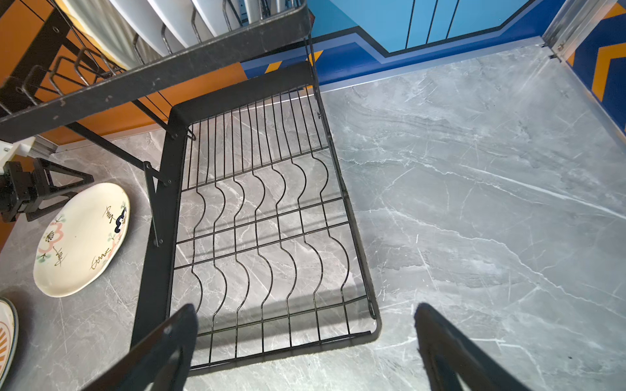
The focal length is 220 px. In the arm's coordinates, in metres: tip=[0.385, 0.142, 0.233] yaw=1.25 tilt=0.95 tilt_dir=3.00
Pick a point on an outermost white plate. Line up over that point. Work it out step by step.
Outermost white plate: at (138, 12)
Where the gripper would land: (344, 311)
Gap right in the image ≈ -0.097 m
Gap up in the image ≈ 0.156 m
Image right, in the arm's axes = (cos(yaw), sin(yaw)) = (cos(1.25), sin(1.25)) = (0.315, 0.949)
Image up, in the arm's axes = (-sin(yaw), cos(yaw)) = (-0.949, 0.315)
Move = gap right * image right + gap up * image up = -0.097 * (0.315, 0.949) + 0.156 * (-0.949, 0.315) = (-0.179, -0.043) m
New position = tip + move = (0.385, 0.142) + (-0.179, -0.043) = (0.206, 0.099) m
Length of the move = sqrt((-0.179)^2 + (-0.043)^2) = 0.184 m
Already lined up (within 0.02 m)? 0.184 >= 0.02, so no
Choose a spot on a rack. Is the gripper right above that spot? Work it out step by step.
Rack: at (266, 265)
Where the gripper would land: (344, 311)
Gap right in the image ≈ -0.115 m
Gap up in the image ≈ 0.058 m
Image right, in the arm's axes = (cos(yaw), sin(yaw)) = (cos(1.25), sin(1.25)) = (0.315, 0.949)
Image up, in the arm's axes = (-sin(yaw), cos(yaw)) = (-0.949, 0.315)
Move = gap right * image right + gap up * image up = -0.115 * (0.315, 0.949) + 0.058 * (-0.949, 0.315) = (-0.091, -0.091) m
New position = tip + move = (0.385, 0.142) + (-0.091, -0.091) = (0.294, 0.051) m
Length of the move = sqrt((-0.091)^2 + (-0.091)^2) = 0.129 m
Lined up (within 0.02 m)? 0.129 >= 0.02, so no
